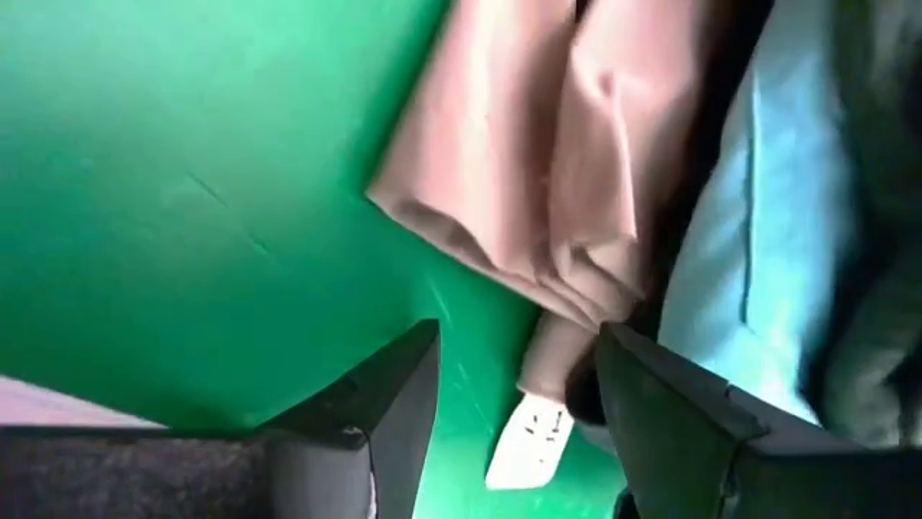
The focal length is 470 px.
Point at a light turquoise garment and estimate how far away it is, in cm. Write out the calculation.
Pixel: (767, 247)
Opposite edges: (706, 186), (855, 218)
Apparent span = √((855 − 706)² + (218 − 186)²) = 152 px
True span ≈ 3.4 cm
Distance from the camera = focal length × true span ÷ apparent span = 470 × 3.4 ÷ 152 = 10.5 cm
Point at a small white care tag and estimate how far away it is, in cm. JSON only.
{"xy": [539, 426], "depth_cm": 14.2}
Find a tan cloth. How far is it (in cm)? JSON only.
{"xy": [533, 167], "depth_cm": 10.7}
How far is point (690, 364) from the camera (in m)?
0.083
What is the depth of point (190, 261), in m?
0.075
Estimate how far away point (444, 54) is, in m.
0.093
